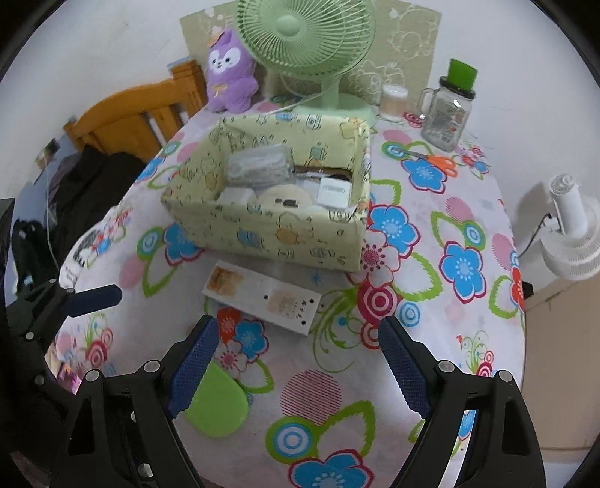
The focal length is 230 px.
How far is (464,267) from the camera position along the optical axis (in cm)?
24.3

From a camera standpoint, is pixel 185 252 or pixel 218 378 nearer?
pixel 218 378

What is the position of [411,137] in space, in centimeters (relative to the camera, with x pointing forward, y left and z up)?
(37.1, -22.2, 23.4)

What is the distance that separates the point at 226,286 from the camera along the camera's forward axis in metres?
0.23

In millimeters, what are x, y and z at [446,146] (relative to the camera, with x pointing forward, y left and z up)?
(338, -283, 212)

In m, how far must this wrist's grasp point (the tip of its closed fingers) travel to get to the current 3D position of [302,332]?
0.09

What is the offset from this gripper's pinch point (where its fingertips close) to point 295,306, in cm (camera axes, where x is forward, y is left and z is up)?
(9.1, 0.4, -1.1)

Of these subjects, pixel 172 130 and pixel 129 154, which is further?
pixel 129 154

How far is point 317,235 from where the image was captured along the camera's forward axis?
188 mm

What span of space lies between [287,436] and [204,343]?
162 millimetres

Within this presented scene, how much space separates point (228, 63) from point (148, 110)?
1.274ft

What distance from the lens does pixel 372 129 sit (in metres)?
0.38

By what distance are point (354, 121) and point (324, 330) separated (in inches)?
9.37

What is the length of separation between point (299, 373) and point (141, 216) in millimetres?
341

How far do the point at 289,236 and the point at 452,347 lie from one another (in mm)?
214

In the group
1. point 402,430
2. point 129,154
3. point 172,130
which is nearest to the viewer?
point 402,430

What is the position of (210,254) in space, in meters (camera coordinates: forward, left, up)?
(0.274, 0.110, 0.003)

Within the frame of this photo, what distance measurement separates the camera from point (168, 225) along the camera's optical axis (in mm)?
304

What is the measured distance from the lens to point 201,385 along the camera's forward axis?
0.647ft

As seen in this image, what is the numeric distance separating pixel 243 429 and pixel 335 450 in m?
0.09

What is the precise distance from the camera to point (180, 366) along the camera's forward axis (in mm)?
71

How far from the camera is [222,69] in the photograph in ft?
1.18

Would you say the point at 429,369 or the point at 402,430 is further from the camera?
the point at 402,430

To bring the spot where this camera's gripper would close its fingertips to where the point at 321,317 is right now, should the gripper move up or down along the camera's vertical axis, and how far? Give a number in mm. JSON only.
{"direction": "down", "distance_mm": 26}

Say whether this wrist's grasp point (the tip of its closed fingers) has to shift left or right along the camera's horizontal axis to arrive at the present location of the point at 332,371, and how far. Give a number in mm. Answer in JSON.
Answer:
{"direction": "right", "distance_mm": 32}

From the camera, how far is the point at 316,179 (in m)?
0.31

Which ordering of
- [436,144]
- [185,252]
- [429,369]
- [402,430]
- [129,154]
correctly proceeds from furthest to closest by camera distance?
[129,154] → [436,144] → [185,252] → [402,430] → [429,369]
